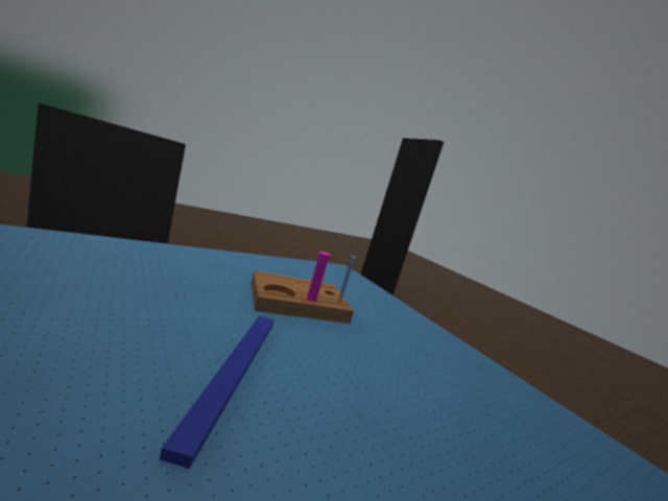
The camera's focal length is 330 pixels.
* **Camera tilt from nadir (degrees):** 79 deg
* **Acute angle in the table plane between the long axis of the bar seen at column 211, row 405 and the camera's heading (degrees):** 0 deg
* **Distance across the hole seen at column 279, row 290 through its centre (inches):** 1.7in
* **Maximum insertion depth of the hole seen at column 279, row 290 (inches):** 0.4in
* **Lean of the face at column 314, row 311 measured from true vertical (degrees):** 1 deg
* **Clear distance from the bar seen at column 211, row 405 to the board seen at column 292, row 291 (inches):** 1.1in
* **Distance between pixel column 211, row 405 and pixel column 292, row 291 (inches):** 9.3in
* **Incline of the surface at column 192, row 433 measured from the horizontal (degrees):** 0 deg
